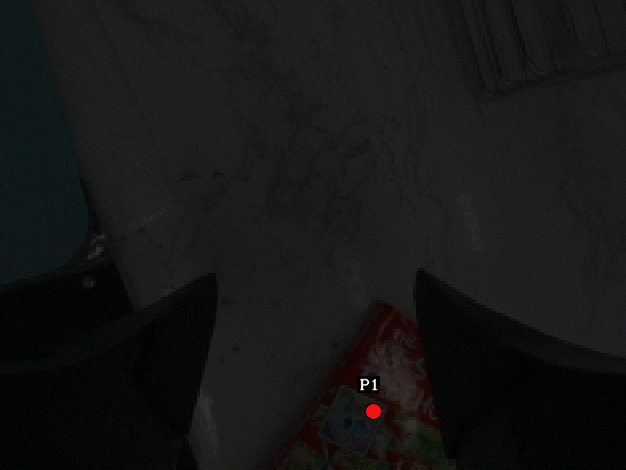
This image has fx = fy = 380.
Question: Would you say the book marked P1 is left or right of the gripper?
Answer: right

